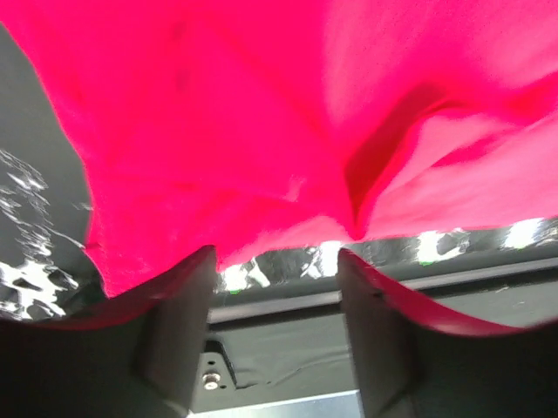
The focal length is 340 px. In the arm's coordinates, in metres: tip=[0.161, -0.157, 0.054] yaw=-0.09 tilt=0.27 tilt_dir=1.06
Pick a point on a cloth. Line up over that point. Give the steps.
Cloth: pixel (261, 113)
Spot straight below the gripper: (269, 209)
Offset right in the image ≈ -0.004 m
Offset up in the image ≈ 0.052 m
Image right, in the arm's axes = (cos(yaw), sin(yaw)) = (cos(-0.09), sin(-0.09)) = (0.996, -0.090)
Image up, in the arm's axes = (-sin(yaw), cos(yaw)) = (0.090, 0.996)
Move = offset right × image right + offset up × image up = -0.004 × (0.996, -0.090) + 0.052 × (0.090, 0.996) = (0.001, 0.052) m
Target = tip + move = (0.161, -0.157) + (0.001, 0.052) = (0.162, -0.105) m
Length of the move = √(0.001² + 0.052²) = 0.052 m
Lined up to begin with (within 0.02 m)? 0.052 ≥ 0.02, so no
